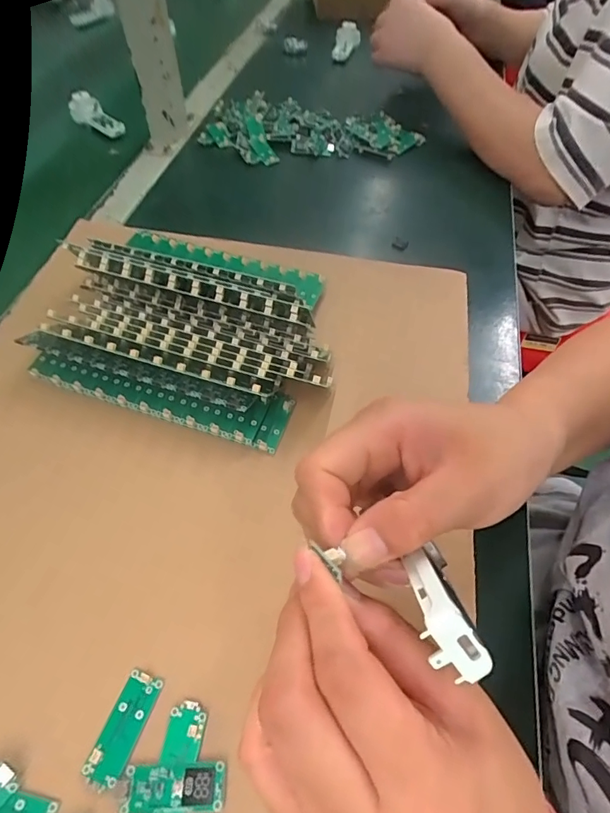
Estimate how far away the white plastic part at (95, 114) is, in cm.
61.6
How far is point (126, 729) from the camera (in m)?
0.235
